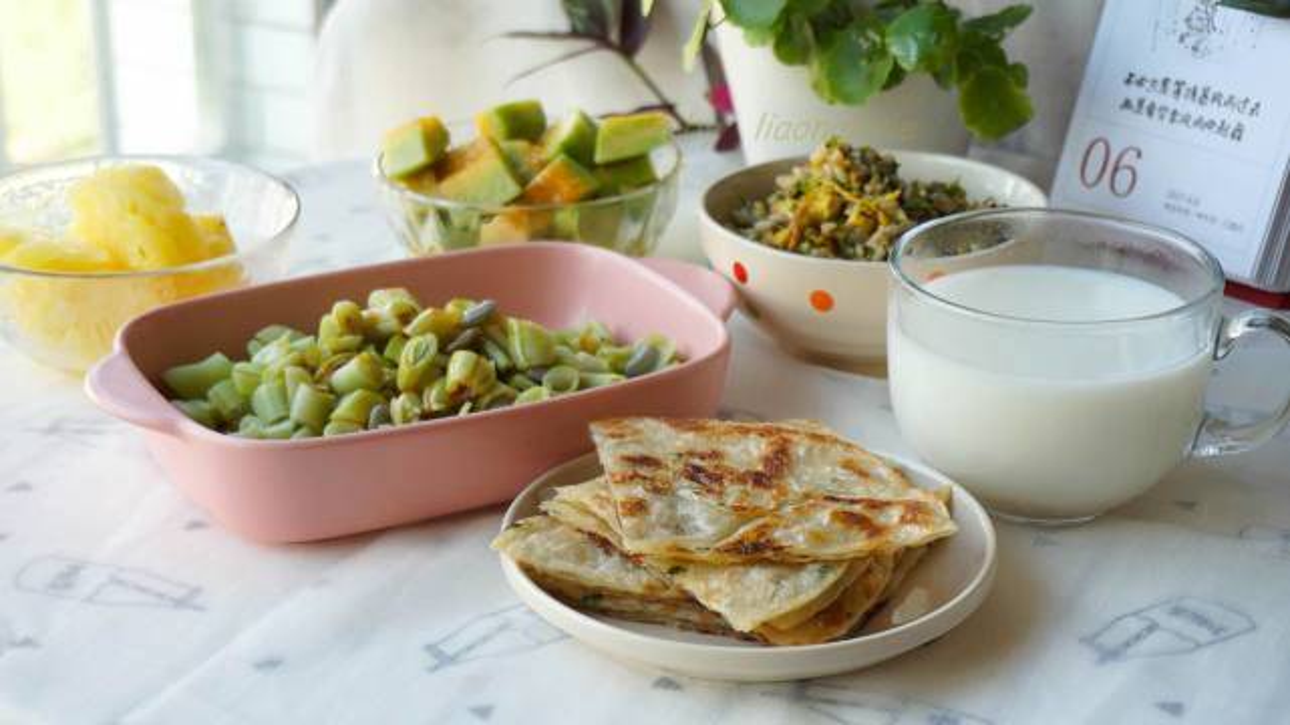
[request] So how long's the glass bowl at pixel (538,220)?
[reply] 0.119m.
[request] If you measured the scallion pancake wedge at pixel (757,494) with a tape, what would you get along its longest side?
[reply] 0.114m.
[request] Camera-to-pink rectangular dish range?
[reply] 0.830m.
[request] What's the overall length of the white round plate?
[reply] 0.145m.
